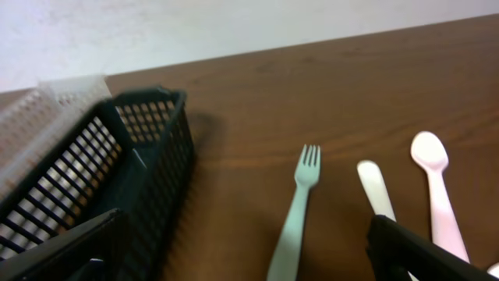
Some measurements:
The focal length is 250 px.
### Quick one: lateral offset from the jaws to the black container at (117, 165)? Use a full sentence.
Lining my fingers up with the black container at (117, 165) takes a sideways move of 0.175 metres to the left.

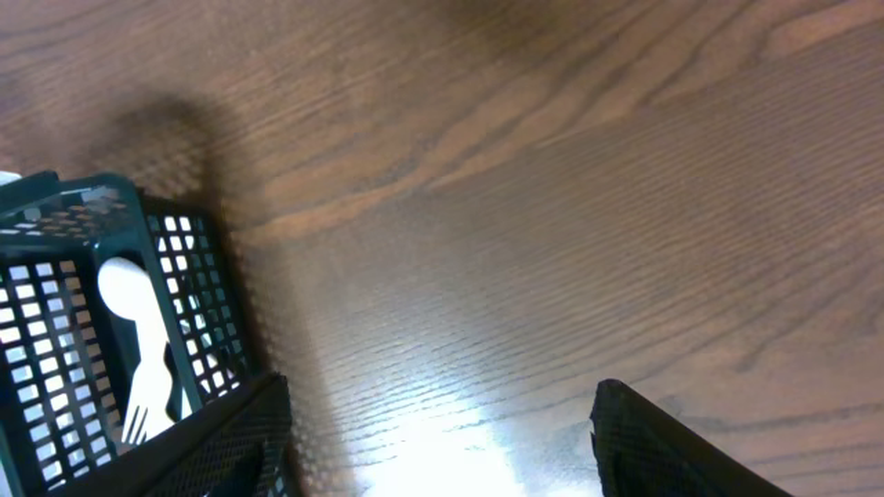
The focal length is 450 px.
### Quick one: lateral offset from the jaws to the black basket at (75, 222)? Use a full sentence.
Lining my fingers up with the black basket takes a sideways move of 0.230 metres to the left.

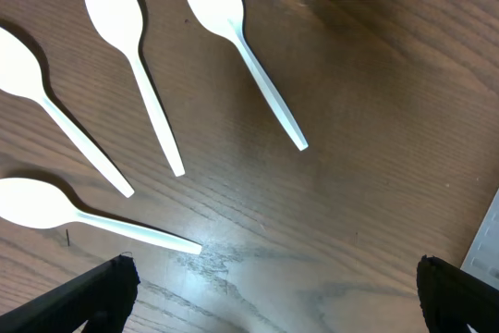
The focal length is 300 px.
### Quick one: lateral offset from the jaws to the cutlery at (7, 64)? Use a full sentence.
Lining my fingers up with the cutlery at (7, 64) takes a sideways move of 0.204 metres to the left.

